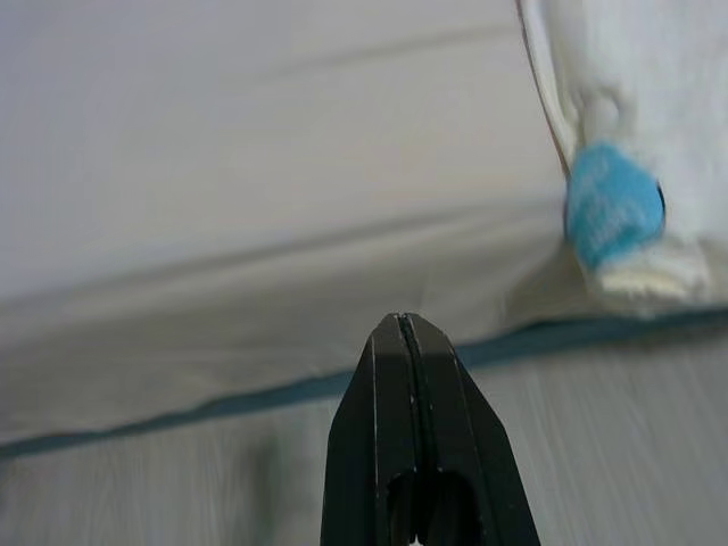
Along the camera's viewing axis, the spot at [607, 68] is 363 mm out.
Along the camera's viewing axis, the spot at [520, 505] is 65 mm out.
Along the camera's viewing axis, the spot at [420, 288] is 399 mm out.
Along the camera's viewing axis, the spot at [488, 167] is 373 mm out.
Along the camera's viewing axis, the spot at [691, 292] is 326 mm out.
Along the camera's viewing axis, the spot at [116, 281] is 332 mm out.
